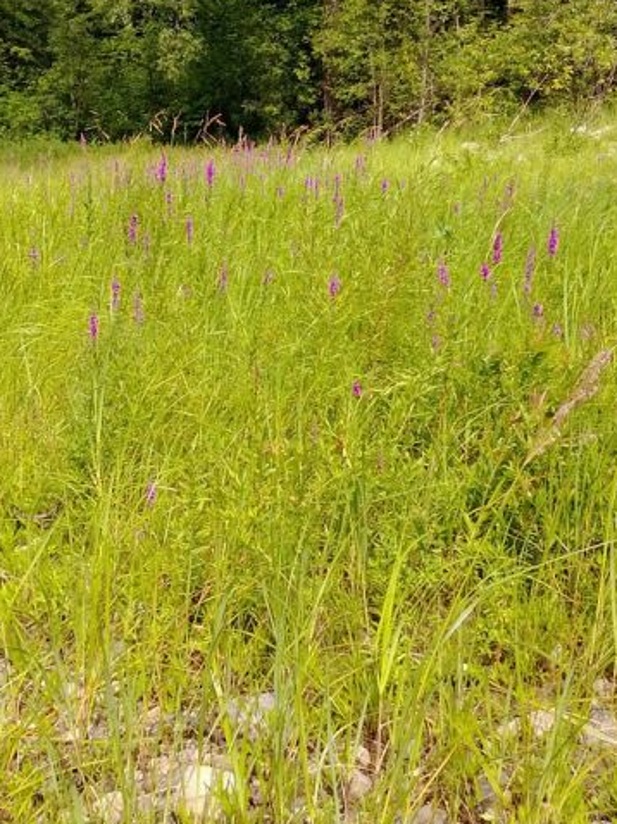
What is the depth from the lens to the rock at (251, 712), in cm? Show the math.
Edges: (226, 712), (275, 712)
Actual span parallel to the image plane: about 10.0 cm
Span in pixels = 275 - 226 = 49 px
Focal length: about 820 px
Distance from the camera = focal length * actual span / span in pixels = 820 * 10.0 / 49 = 167.3 cm
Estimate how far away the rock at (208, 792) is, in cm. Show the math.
Edges: (177, 790), (234, 789)
Actual span parallel to the image plane: about 10.7 cm
Span in pixels = sqrt((234 - 177)^2 + (790 - 789)^2) = 57 px
Distance from the camera = focal length * actual span / span in pixels = 820 * 10.7 / 57 = 153.9 cm
